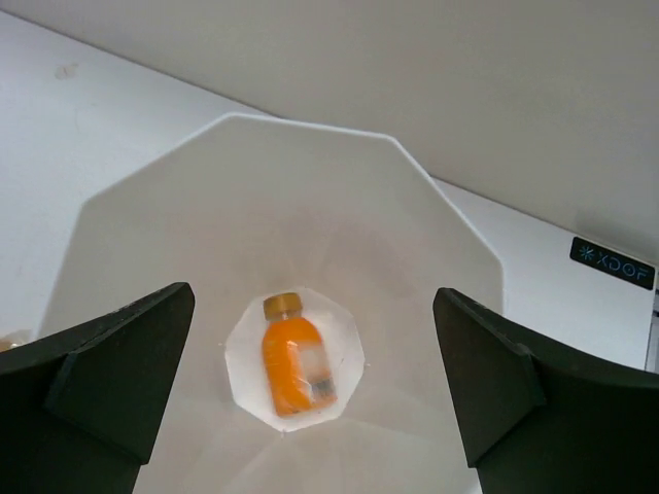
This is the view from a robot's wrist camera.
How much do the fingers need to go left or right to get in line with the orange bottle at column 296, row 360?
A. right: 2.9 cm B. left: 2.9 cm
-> B
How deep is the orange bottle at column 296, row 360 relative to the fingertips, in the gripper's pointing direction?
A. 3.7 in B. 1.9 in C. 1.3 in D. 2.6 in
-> A
